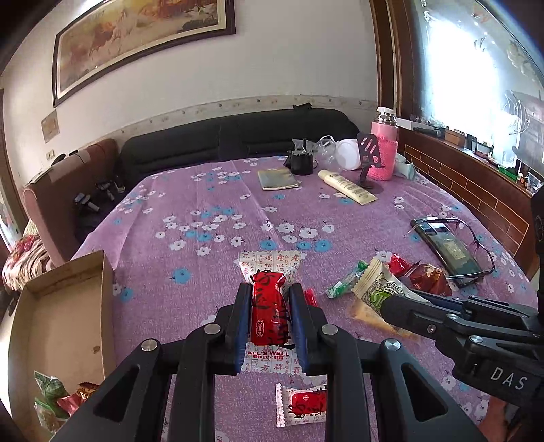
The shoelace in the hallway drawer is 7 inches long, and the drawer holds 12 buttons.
how far between point (218, 105) and the red-and-white snack pack at (269, 306)
Measure in mm. Digits only.
1677

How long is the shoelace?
The shoelace is 7 inches long.

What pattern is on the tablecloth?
Small scattered flowers

Tell me the distance from the viewpoint to point (260, 397). Measure in mm. Digits only.
134

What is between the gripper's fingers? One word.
Packet

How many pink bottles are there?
One pink bottle

